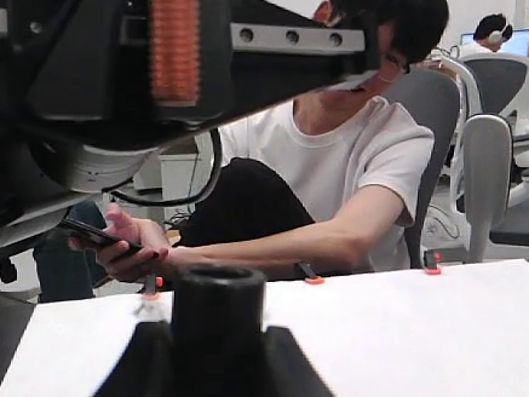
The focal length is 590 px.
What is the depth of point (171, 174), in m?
3.012
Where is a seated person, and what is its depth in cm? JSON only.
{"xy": [332, 177], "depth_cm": 95.6}
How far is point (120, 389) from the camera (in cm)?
9.0
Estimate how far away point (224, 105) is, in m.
0.131
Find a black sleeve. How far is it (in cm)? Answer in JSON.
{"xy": [211, 355], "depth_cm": 10.1}
